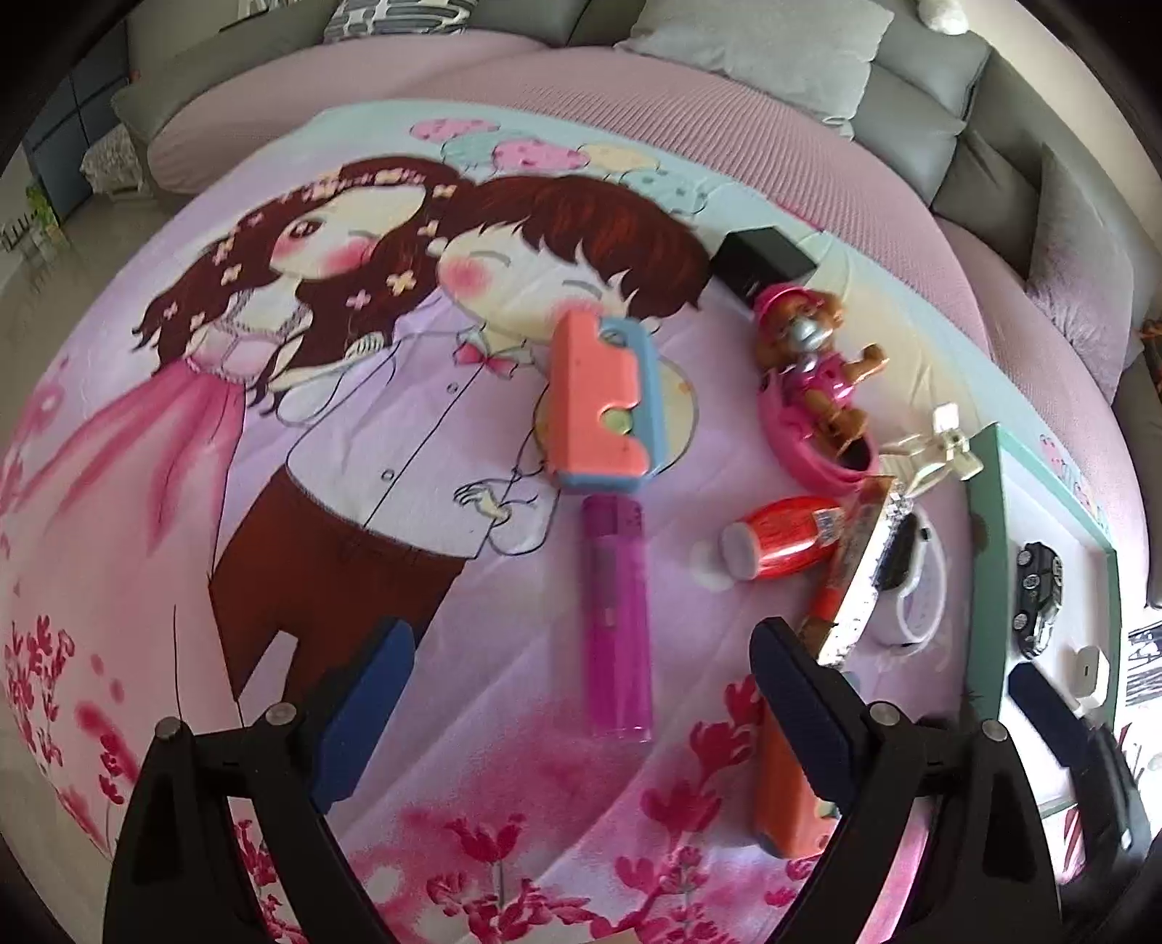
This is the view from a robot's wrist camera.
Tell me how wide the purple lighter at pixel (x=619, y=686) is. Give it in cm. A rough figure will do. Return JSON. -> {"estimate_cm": 2}
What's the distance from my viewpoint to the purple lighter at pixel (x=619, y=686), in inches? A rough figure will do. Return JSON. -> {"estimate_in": 5}
